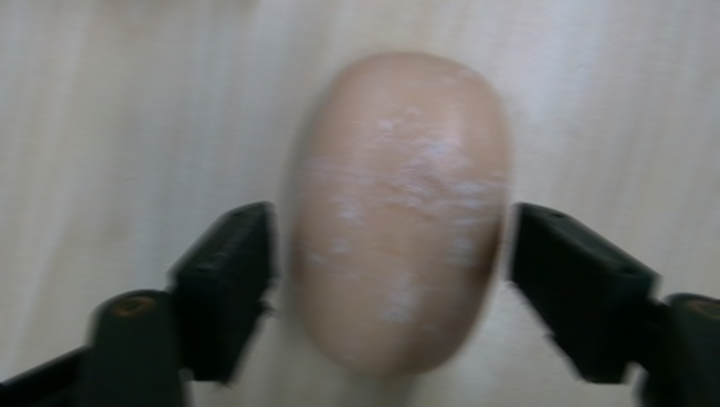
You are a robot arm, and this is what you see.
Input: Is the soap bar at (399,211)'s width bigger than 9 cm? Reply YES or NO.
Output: NO
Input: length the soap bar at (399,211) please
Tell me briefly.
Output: 8.2 cm, roughly.
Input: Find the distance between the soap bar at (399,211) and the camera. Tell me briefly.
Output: Depth: 7.8 cm.
